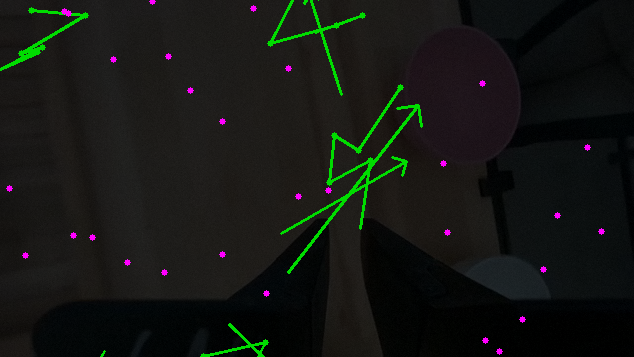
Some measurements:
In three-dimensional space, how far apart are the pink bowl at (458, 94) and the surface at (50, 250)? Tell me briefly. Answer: I'd say 486 mm.
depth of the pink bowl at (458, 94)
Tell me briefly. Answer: Close to 425 mm.
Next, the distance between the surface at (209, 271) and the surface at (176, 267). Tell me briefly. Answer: roughly 32 mm
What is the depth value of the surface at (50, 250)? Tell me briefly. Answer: It's about 290 mm away.
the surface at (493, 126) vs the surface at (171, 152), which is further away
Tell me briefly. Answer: The surface at (493, 126), I'd say.
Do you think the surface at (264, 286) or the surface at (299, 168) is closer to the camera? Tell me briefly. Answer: The surface at (264, 286) is nearer.
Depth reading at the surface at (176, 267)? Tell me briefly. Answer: The depth is 323 mm.
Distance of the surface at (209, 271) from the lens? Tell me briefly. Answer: 333 mm from the camera.
